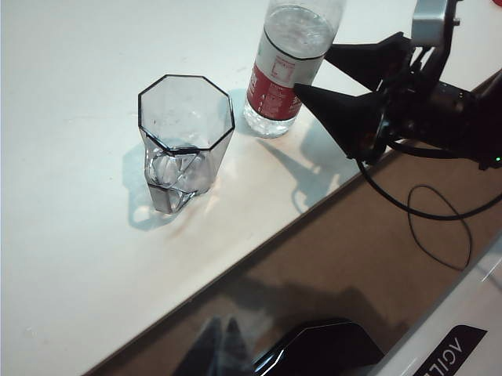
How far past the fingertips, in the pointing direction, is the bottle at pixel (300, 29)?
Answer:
Close to 265 mm.
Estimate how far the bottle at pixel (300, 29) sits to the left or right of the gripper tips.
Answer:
My estimate is 43 mm right.
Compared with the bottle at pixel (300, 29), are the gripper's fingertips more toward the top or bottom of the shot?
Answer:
The gripper's fingertips are closer to the bottom edge than the bottle at pixel (300, 29).
